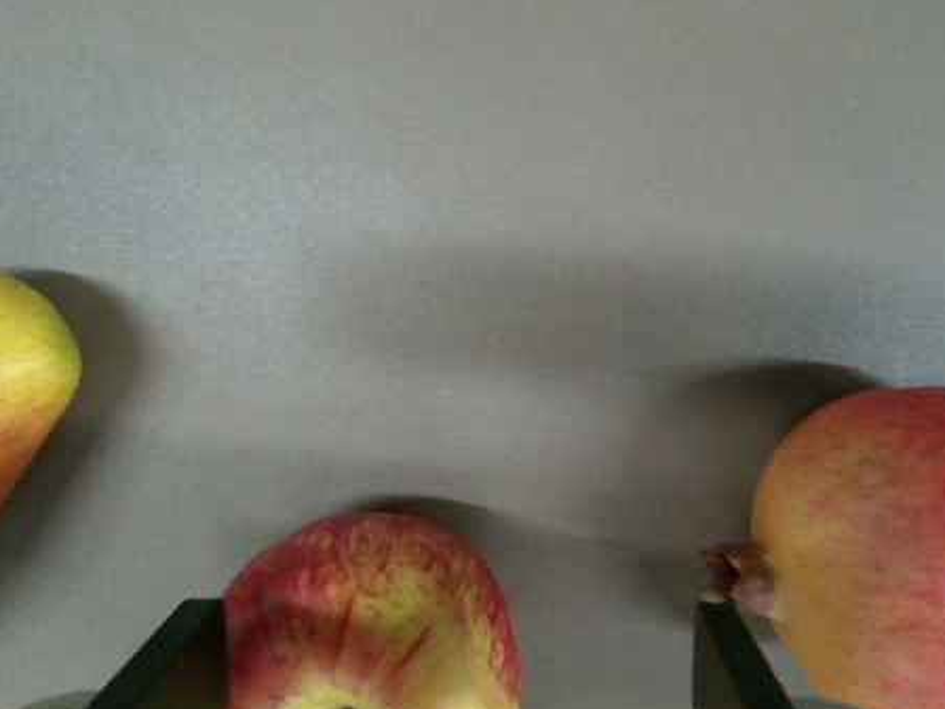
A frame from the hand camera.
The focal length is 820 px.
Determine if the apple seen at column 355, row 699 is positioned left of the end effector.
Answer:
yes
